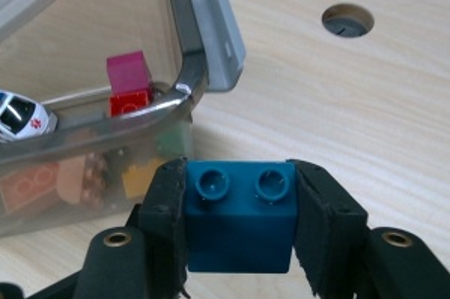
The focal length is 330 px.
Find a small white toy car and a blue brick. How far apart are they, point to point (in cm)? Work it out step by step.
Small white toy car: at (8, 117), depth ≈ 26.0 cm
Blue brick: at (240, 196), depth ≈ 9.2 cm
Difference across the image ≈ 17.6 cm
Depth difference = 26.0 - 9.2 = 16.8 cm
Total distance = sqrt(difference across the image^2 + depth difference^2) = sqrt(17.6^2 + 16.8^2) = 24.3 cm
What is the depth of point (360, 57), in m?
0.299
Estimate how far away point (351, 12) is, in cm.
33.8
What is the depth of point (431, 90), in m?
0.276
